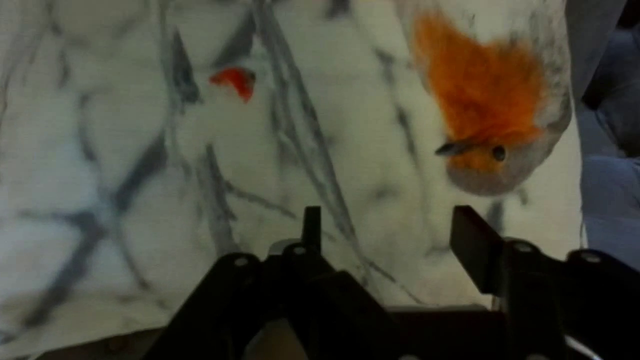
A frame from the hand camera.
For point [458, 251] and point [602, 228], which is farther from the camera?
point [602, 228]
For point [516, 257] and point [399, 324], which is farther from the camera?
point [516, 257]
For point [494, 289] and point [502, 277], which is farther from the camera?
point [494, 289]
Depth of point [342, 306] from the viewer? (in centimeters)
8.8cm
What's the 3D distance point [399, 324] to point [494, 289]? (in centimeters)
6.5cm
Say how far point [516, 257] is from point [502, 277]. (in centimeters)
1.1cm
